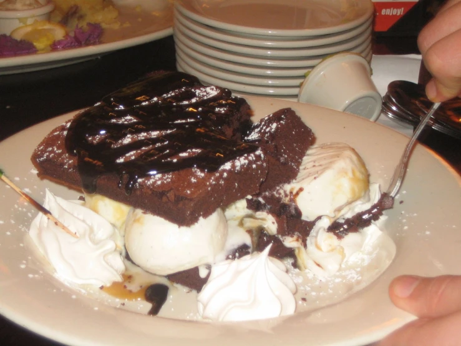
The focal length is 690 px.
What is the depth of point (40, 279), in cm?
36.7
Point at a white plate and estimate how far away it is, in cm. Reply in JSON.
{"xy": [268, 39], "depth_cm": 53.0}
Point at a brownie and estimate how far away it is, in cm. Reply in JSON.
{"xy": [179, 137], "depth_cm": 41.0}
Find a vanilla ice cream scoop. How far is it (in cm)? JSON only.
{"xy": [173, 242], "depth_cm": 39.6}
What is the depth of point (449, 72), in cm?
34.4
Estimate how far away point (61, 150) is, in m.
0.426
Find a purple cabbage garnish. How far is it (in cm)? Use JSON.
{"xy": [80, 37], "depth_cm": 66.9}
